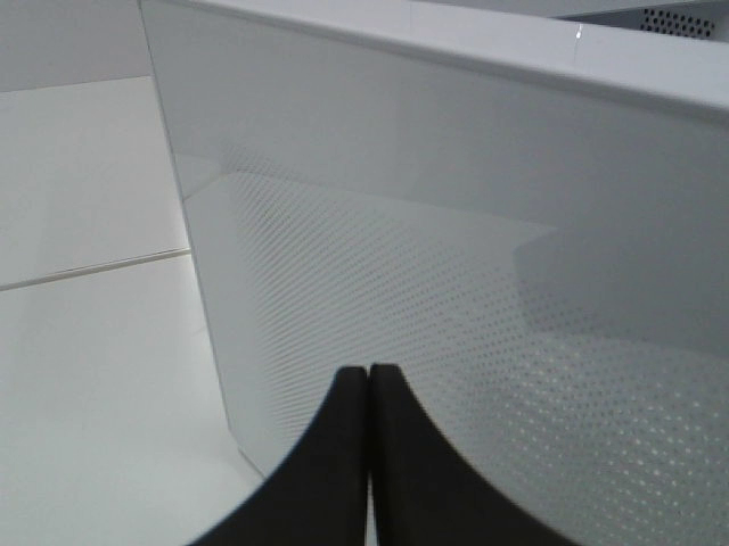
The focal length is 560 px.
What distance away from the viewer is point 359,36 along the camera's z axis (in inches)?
5.00

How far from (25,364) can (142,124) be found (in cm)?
44.9

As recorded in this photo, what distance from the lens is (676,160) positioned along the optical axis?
92 mm

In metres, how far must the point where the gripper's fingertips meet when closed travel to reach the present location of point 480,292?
0.038

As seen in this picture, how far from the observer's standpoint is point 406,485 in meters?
0.074

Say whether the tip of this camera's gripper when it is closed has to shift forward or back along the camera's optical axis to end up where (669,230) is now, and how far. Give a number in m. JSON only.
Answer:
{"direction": "back", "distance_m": 0.023}

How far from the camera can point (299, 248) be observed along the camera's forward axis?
0.184 metres

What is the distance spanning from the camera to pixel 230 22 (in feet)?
0.513

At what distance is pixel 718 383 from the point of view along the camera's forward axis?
10.3 cm

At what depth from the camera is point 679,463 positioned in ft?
0.381

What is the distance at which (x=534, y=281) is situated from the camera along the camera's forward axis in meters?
0.122

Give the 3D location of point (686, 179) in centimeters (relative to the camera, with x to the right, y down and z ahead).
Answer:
(5.2, -1.1, 9.2)

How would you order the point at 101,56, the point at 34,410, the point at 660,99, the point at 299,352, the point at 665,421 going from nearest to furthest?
1. the point at 660,99
2. the point at 665,421
3. the point at 299,352
4. the point at 34,410
5. the point at 101,56

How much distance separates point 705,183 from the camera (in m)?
0.090

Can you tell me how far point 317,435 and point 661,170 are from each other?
7.1cm

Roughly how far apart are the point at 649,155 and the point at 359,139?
0.069 meters

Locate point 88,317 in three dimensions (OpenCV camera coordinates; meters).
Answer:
(-0.219, 0.056, 0.454)

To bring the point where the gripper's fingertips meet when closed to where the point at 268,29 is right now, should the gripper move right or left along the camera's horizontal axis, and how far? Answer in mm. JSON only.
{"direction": "left", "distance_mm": 24}

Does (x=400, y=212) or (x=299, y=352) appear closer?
(x=400, y=212)

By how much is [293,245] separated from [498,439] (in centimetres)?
8.6

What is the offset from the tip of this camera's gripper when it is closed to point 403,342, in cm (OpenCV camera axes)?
(1.2, -0.4, 4.4)

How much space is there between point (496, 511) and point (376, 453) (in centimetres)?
3.0

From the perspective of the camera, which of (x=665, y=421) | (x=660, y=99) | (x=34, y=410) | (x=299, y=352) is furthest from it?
(x=34, y=410)

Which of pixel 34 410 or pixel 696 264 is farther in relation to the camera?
pixel 34 410

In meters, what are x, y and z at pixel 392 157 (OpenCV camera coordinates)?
(0.007, -0.022, 0.136)

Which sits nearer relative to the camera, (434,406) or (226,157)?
(434,406)
